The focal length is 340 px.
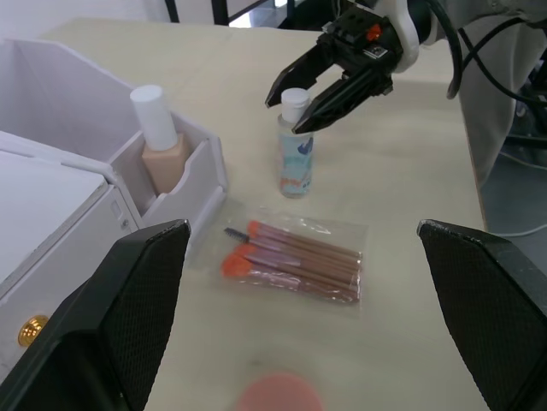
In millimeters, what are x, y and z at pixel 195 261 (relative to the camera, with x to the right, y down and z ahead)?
(-66, 50, 292)

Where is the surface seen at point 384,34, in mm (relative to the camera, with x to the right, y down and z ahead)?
(88, -131, 260)

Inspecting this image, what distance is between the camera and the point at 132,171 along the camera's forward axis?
0.251 metres

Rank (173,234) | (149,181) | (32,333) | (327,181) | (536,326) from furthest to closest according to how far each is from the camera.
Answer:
1. (327,181)
2. (149,181)
3. (32,333)
4. (173,234)
5. (536,326)

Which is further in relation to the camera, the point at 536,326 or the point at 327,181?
the point at 327,181

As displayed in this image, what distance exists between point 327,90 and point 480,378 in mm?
232

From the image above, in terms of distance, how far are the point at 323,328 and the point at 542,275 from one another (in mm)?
195

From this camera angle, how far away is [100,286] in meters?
0.063

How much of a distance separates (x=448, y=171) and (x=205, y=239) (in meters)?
0.261

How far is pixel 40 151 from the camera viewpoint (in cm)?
19.5

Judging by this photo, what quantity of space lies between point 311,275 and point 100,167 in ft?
0.556

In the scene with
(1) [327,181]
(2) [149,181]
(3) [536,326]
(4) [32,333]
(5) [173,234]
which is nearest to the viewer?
(3) [536,326]

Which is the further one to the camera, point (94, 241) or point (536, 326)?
point (94, 241)

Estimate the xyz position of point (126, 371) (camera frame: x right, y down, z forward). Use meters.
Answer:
(-0.027, 0.031, 0.062)

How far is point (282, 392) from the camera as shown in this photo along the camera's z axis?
0.693 feet

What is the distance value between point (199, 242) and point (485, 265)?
0.834ft

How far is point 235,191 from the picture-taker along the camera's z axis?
0.352m

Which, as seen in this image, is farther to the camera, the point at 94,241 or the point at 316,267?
the point at 316,267

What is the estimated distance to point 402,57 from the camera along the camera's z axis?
268mm

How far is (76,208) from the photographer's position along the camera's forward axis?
164mm

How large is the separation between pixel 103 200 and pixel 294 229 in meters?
0.174

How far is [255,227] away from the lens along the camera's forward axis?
1.029ft

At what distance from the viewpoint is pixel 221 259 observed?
11.46 inches
